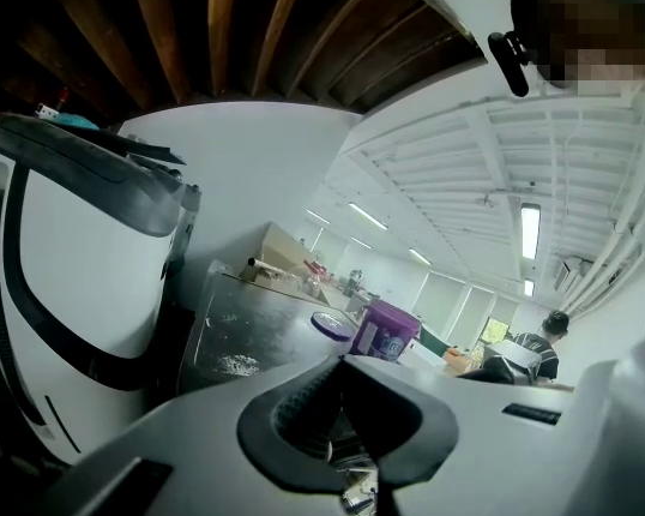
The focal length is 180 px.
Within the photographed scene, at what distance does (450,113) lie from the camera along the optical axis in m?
0.930

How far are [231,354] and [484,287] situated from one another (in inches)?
254.44

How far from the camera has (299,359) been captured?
347mm

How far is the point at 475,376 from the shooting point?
13.9 centimetres

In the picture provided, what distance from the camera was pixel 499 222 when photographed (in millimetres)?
1983

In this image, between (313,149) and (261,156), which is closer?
(261,156)

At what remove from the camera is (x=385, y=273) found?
5.547 metres

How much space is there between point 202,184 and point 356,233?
466.0cm

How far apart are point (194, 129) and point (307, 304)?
150.0 centimetres

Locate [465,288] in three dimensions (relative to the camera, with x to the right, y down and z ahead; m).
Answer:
(4.352, 0.897, 4.517)

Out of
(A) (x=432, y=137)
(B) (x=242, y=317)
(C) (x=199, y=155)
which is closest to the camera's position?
(B) (x=242, y=317)

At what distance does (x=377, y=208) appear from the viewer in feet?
13.064

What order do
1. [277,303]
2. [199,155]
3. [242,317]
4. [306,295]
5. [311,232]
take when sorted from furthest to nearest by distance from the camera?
[311,232] → [199,155] → [306,295] → [277,303] → [242,317]

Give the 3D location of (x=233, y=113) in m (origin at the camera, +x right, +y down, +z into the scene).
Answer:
(-0.705, -1.118, 1.141)

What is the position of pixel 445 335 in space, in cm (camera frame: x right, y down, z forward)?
(374.8, 236.5, 454.8)

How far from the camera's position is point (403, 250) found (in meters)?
4.982

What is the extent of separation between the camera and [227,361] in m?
0.248

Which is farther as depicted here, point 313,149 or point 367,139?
point 367,139

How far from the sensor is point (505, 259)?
2707 mm

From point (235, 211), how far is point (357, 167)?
1874 mm

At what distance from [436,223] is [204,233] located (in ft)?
12.416

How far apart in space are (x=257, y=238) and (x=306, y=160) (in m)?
0.818

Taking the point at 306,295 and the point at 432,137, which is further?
the point at 432,137
